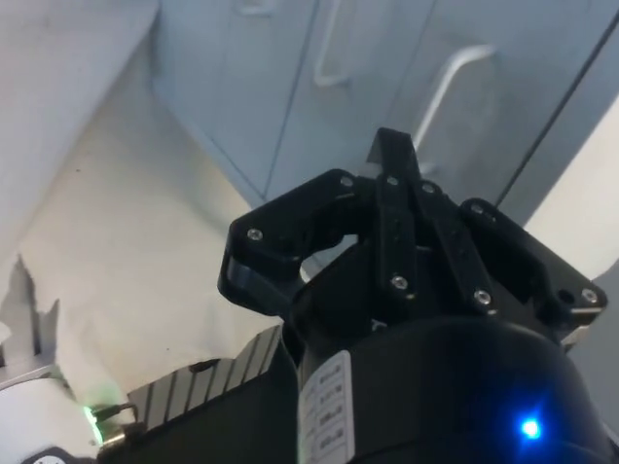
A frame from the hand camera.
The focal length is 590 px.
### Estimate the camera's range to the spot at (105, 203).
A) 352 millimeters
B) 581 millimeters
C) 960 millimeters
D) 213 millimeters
B)

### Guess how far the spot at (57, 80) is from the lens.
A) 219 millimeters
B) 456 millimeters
B)

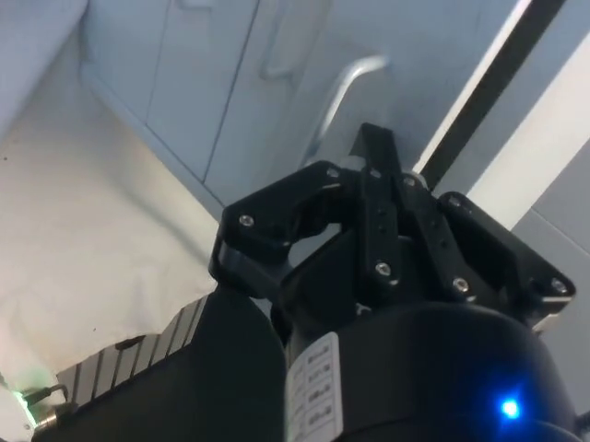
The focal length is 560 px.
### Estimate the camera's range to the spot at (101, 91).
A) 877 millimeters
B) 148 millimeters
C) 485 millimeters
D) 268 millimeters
C)

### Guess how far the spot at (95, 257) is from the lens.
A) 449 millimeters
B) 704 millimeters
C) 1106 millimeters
B)

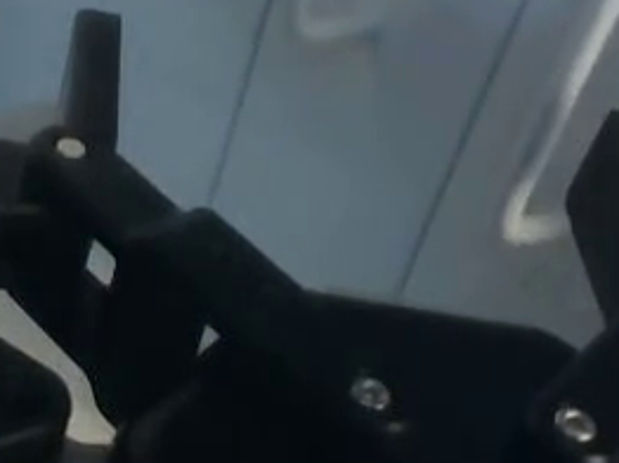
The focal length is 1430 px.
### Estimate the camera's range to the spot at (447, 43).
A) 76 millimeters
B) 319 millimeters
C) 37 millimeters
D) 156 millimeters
B)

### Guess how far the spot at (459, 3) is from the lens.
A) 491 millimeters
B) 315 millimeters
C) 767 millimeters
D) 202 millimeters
B)

